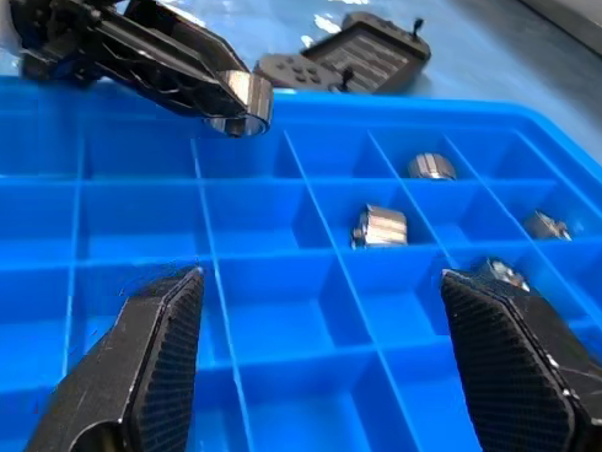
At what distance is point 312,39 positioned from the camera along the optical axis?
1.672 feet

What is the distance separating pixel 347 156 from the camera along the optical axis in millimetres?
298

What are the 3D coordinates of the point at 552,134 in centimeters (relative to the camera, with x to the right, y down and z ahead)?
(15.9, -5.8, 31.8)

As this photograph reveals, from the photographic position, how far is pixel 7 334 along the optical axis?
18.1cm

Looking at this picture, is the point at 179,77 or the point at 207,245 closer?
the point at 179,77

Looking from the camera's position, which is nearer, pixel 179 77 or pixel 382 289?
pixel 179 77

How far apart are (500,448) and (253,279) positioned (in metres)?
0.142

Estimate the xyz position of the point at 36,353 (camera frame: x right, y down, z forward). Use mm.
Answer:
(-102, 49, 179)

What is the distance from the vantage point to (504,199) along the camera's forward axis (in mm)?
295

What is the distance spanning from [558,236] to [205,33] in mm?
217

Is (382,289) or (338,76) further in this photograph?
(338,76)

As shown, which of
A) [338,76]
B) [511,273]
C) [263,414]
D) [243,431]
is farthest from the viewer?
[338,76]

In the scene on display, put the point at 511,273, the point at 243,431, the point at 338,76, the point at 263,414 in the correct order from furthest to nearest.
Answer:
the point at 338,76, the point at 511,273, the point at 263,414, the point at 243,431

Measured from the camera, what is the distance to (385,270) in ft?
0.768

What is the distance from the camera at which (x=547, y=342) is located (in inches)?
2.86

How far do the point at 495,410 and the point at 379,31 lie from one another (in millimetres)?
449

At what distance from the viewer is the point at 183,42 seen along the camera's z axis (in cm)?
22.9

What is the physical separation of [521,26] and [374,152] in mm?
535

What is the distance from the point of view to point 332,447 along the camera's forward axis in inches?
7.05

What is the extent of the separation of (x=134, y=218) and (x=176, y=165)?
48 mm

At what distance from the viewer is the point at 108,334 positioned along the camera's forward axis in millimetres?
71

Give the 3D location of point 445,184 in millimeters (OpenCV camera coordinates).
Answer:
(80, -22, 275)

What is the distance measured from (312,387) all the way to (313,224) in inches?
3.30
